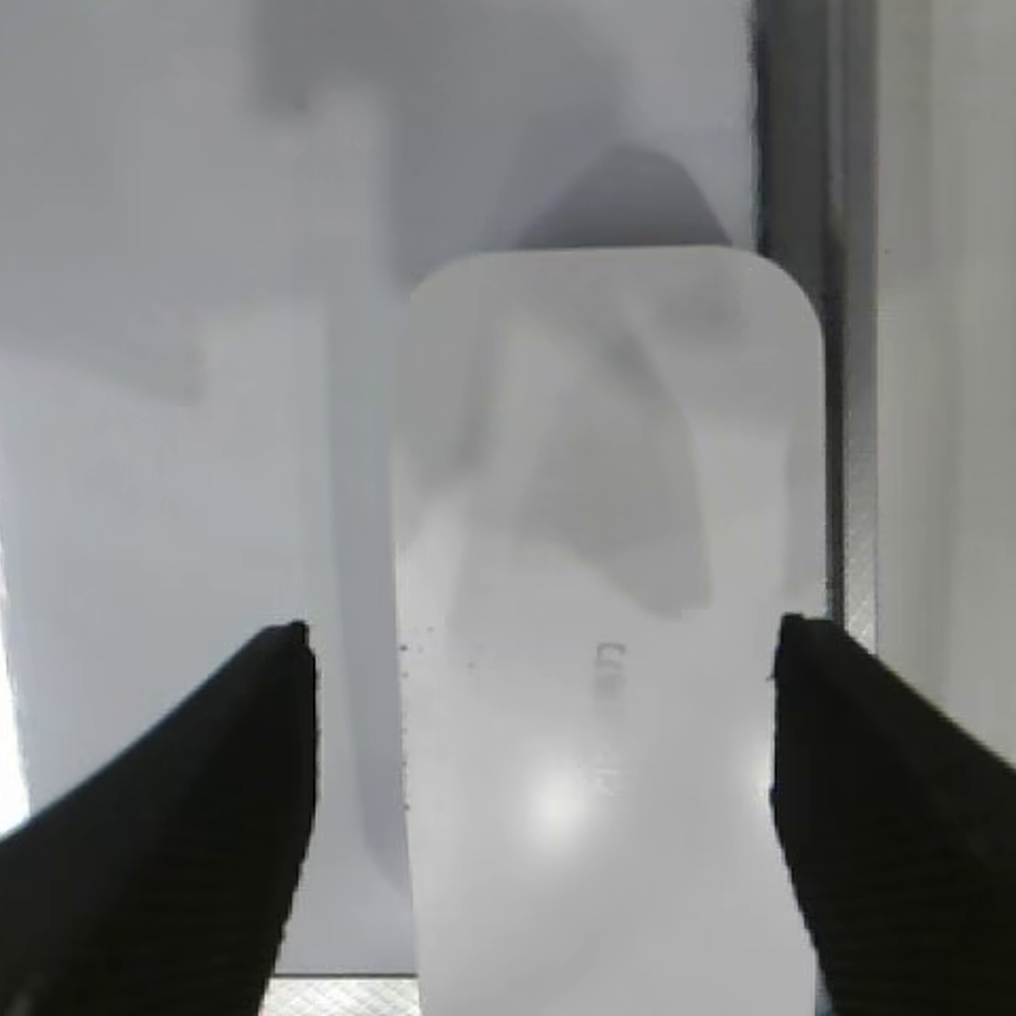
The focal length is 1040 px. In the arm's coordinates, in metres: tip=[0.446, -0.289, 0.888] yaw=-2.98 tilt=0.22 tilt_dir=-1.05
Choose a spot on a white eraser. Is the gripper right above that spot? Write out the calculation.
White eraser: at (608, 614)
Where the gripper would land: (551, 611)
Offset right in the image ≈ 0.008 m
Offset up in the image ≈ 0.000 m
Image right, in the arm's axes = (cos(yaw), sin(yaw)) = (cos(-2.98), sin(-2.98)) = (-0.987, -0.161)
Image up, in the arm's axes = (-sin(yaw), cos(yaw)) = (0.161, -0.987)
Move = offset right × image right + offset up × image up = 0.008 × (-0.987, -0.161) + 0.000 × (0.161, -0.987) = (-0.008, -0.001) m
New position = tip + move = (0.446, -0.289) + (-0.008, -0.001) = (0.438, -0.290) m
Distance to move = √((-0.008)² + (-0.001)²) = 0.008 m
Lined up (within 0.02 m)? 0.008 < 0.02, so yes
